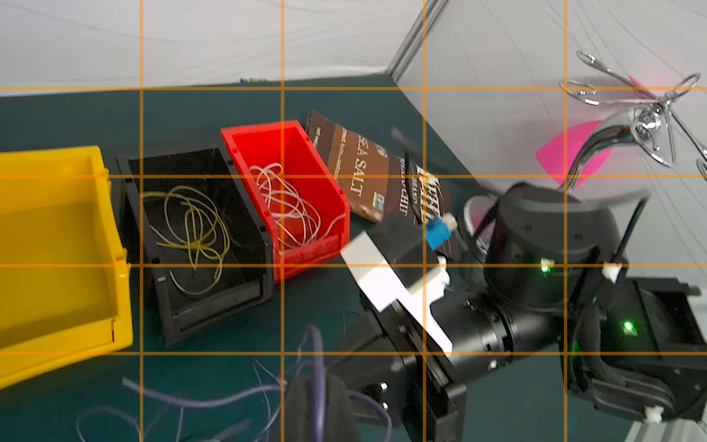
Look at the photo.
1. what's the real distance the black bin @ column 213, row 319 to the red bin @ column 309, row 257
13.1cm.
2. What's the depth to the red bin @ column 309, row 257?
46.8cm.
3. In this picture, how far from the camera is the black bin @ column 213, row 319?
38.2cm.
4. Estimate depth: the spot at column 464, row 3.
78.2cm.
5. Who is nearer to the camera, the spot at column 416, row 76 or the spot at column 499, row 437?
The spot at column 499, row 437.
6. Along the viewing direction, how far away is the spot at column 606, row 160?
69.1cm.
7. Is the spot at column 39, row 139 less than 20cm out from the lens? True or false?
False.
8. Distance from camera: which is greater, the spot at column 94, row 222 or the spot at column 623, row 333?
The spot at column 94, row 222.
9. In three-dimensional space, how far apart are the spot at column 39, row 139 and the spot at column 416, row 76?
74.7cm.
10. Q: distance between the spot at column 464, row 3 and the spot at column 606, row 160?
38.7cm.
